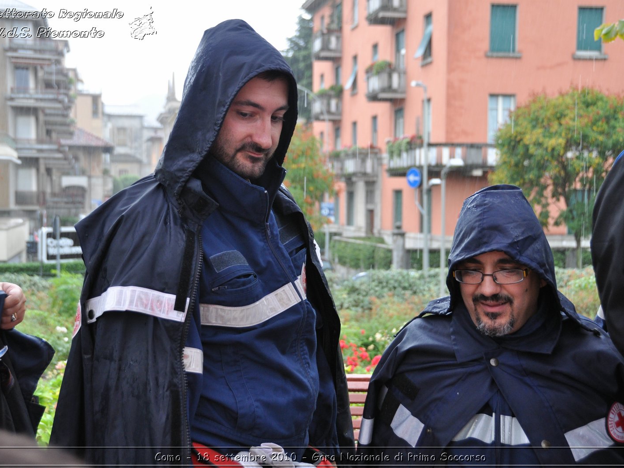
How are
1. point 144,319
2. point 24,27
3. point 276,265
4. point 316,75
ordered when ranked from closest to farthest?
point 144,319
point 276,265
point 24,27
point 316,75

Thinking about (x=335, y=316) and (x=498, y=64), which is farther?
(x=498, y=64)

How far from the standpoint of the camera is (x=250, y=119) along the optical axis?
2.49 metres

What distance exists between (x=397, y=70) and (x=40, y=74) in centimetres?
1526

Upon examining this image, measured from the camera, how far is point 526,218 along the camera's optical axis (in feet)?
9.07

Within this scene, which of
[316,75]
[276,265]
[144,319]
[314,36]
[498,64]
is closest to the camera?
[144,319]

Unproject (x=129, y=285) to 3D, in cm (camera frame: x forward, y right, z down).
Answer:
(209, -58, 16)

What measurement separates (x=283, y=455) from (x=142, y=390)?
1.83ft

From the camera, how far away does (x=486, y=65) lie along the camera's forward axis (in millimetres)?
19898

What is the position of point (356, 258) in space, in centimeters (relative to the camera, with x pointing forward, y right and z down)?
(2382, 161, 87)

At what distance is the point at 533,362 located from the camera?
8.88 feet

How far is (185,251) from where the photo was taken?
2.21 metres

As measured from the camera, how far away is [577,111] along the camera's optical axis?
15424 millimetres

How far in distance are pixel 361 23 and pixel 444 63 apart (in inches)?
232

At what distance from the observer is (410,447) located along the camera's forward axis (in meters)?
2.74

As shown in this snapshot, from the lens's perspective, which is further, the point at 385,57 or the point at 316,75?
the point at 316,75

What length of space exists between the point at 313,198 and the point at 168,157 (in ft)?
50.6

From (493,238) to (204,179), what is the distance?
3.93ft

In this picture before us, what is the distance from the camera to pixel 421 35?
2161 centimetres

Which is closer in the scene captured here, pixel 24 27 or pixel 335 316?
pixel 335 316

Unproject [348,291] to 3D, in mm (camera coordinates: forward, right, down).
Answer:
(12585, 706, 1100)

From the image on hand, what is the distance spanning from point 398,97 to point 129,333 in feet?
73.0

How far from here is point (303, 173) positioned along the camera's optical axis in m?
16.8
